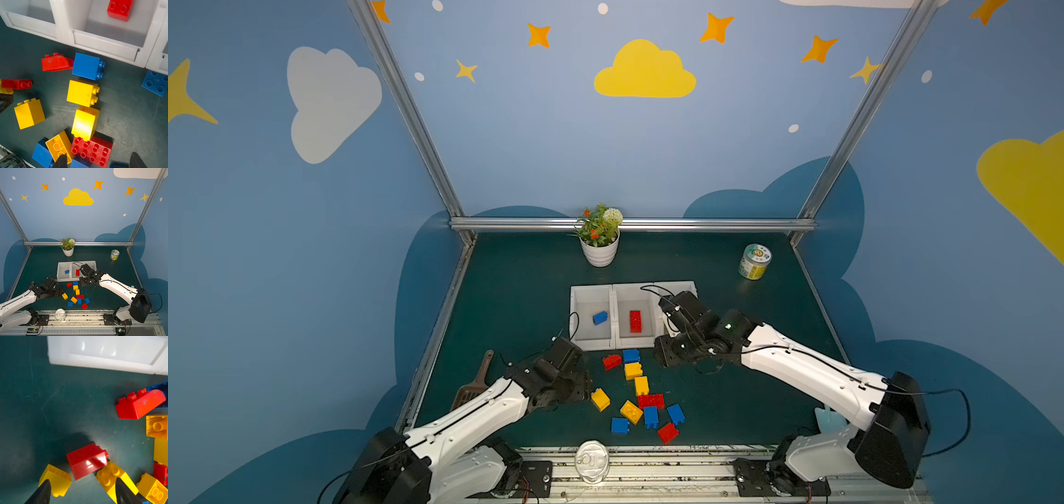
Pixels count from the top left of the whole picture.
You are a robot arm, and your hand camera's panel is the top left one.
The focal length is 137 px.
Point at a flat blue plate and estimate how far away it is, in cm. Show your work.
Pixel: (156, 82)
Edge pixels: (145, 76), (167, 87)
Span in pixels = √((167 − 145)² + (87 − 76)²) = 25 px
Actual span ≈ 3.3 cm
Distance from the camera = focal length × actual span ÷ span in pixels = 137 × 3.3 ÷ 25 = 18.1 cm
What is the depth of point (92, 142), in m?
0.222
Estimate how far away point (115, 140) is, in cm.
23.0
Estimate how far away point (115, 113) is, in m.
0.228
